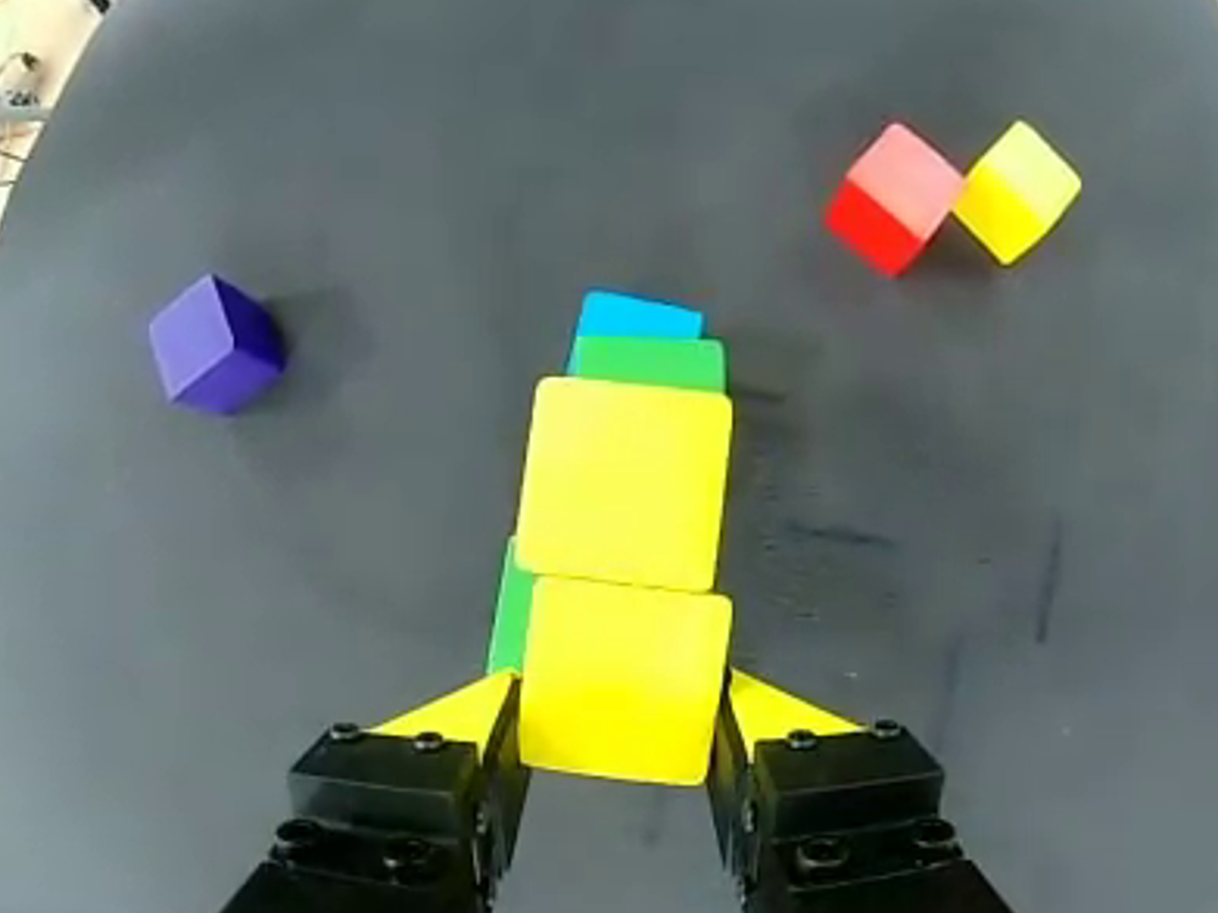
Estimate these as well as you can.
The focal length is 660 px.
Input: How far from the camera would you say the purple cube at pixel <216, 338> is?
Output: 16 cm
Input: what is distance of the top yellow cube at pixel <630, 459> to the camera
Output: 9 cm
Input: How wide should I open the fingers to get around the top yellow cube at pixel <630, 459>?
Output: 3 cm
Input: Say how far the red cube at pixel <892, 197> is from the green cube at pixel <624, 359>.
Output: 10 cm
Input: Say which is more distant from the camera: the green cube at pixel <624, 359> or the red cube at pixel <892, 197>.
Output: The red cube
